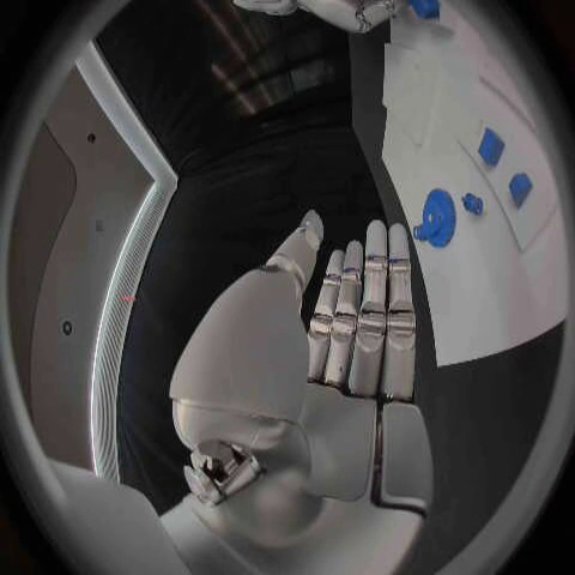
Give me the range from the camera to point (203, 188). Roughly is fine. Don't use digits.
One hundred twenty-six centimetres.
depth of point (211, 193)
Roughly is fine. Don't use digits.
One hundred nineteen centimetres.
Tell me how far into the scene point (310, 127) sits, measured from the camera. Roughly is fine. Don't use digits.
One hundred ten centimetres.
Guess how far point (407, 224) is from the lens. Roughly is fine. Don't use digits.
Twenty-five centimetres.
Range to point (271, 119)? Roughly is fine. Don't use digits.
One hundred fourteen centimetres.
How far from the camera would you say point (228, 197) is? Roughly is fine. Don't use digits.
One hundred nine centimetres.
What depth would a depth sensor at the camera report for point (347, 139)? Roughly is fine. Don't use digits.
Ninety-seven centimetres.
